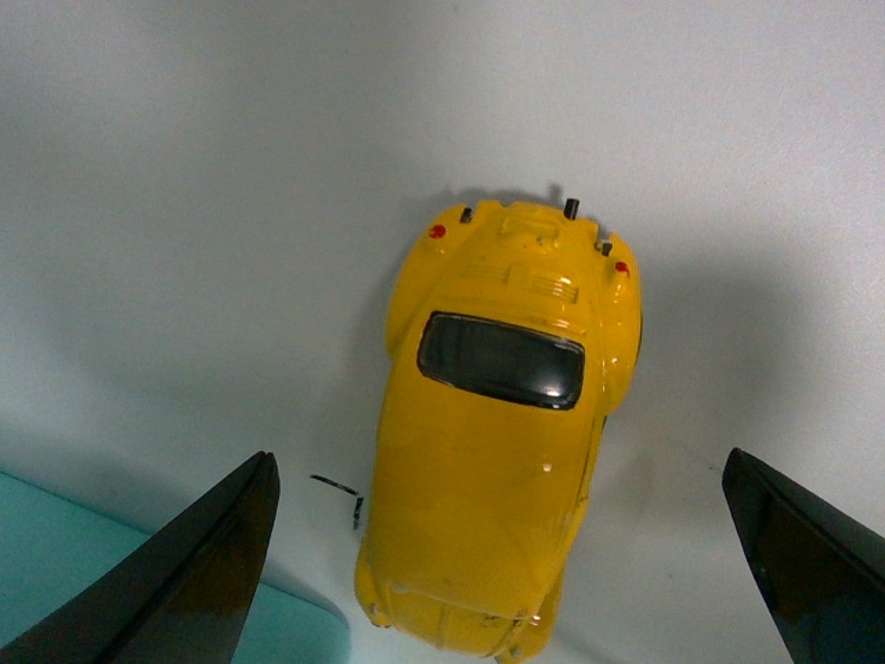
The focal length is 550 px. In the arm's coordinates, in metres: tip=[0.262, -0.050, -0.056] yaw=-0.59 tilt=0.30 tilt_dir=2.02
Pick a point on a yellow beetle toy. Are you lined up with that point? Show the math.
Yellow beetle toy: pixel (499, 443)
Going straight down, the gripper lands at: (490, 456)
Offset right in the image ≈ 0.004 m
Offset up in the image ≈ 0.011 m
Image right, in the arm's axes = (cos(yaw), sin(yaw)) = (cos(-0.59), sin(-0.59)) = (0.831, -0.556)
Image up, in the arm's axes = (-sin(yaw), cos(yaw)) = (0.556, 0.831)
Move = offset right × image right + offset up × image up = 0.004 × (0.831, -0.556) + 0.011 × (0.556, 0.831) = (0.009, 0.007) m
New position = tip + move = (0.262, -0.050) + (0.009, 0.007) = (0.271, -0.043) m
Length of the move = √(0.009² + 0.007²) = 0.011 m
Lined up (within 0.02 m)? 0.011 < 0.02, so yes
